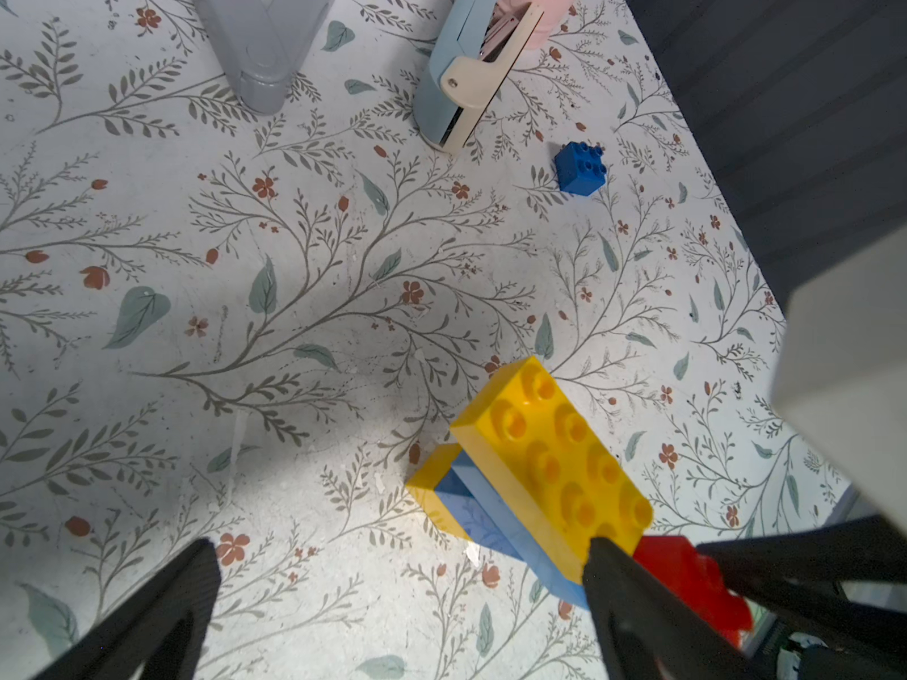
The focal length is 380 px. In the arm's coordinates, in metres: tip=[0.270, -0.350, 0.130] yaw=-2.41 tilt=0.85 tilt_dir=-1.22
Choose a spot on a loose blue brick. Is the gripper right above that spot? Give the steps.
Loose blue brick: pixel (580, 167)
Where the gripper would land: (313, 511)
Error right in the image ≈ 0.195 m
Error up in the image ≈ 0.237 m
Image right, in the arm's axes = (cos(yaw), sin(yaw)) = (cos(-2.41), sin(-2.41)) = (-0.744, -0.668)
Image up, in the arm's axes = (-sin(yaw), cos(yaw)) = (0.668, -0.744)
Move = error right × image right + error up × image up = 0.195 × (-0.744, -0.668) + 0.237 × (0.668, -0.744) = (0.013, -0.307) m
Goal = tip + move = (0.270, -0.350) + (0.013, -0.307) = (0.283, -0.657) m
Distance to move = √(0.013² + (-0.307)²) = 0.307 m
Lined up (within 0.02 m)? 0.307 ≥ 0.02, so no
